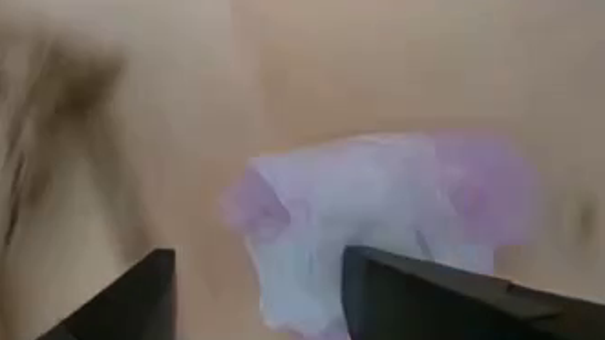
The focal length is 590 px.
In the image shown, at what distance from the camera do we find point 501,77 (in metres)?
0.135

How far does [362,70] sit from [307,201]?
31 millimetres

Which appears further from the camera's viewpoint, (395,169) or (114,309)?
(395,169)

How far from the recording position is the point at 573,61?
0.445 ft

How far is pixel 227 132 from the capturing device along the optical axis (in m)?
0.130

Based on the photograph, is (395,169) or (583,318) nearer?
(583,318)

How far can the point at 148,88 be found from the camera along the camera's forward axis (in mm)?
127

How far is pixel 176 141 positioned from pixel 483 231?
0.231 ft

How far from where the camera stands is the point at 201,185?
0.431ft

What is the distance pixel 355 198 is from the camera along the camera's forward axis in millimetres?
126

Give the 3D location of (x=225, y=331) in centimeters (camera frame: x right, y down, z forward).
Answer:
(-1.8, 3.7, 13.6)

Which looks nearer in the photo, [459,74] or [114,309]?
[114,309]

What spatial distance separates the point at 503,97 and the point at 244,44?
0.186 ft

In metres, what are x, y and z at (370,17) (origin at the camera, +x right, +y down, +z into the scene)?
(0.014, -0.032, 0.130)

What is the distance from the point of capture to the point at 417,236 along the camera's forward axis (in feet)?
0.422

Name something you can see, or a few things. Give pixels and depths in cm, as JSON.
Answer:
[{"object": "purple-white wrapper ball", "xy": [384, 231], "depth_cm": 12.7}]

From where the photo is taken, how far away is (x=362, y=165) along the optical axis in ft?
0.419
